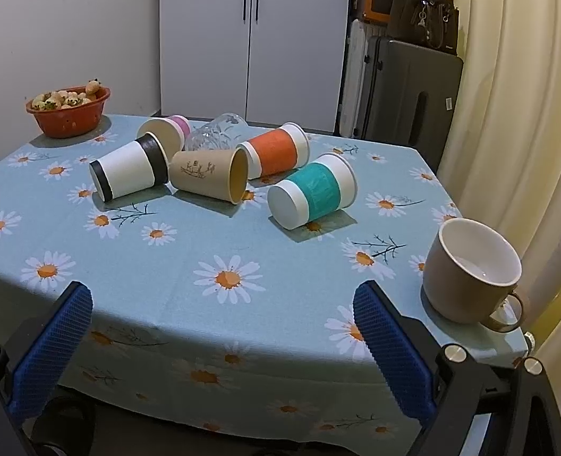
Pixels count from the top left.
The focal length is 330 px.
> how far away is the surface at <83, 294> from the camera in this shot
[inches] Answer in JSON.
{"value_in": 3.8}
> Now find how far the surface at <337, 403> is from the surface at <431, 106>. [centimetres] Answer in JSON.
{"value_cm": 121.7}
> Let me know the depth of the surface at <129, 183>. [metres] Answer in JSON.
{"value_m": 0.369}
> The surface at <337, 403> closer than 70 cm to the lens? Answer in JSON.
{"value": true}
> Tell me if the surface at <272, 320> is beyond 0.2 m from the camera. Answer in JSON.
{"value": true}
